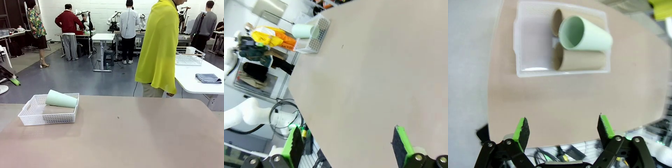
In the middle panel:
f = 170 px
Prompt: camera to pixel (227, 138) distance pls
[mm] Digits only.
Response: 4098

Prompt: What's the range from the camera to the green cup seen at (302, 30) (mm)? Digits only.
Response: 880

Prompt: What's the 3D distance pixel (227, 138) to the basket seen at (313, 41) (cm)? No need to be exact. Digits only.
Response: 489

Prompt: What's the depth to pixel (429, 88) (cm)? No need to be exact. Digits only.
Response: 29

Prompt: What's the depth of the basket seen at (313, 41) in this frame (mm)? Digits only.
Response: 834

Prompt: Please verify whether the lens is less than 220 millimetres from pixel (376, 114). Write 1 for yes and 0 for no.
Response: 0

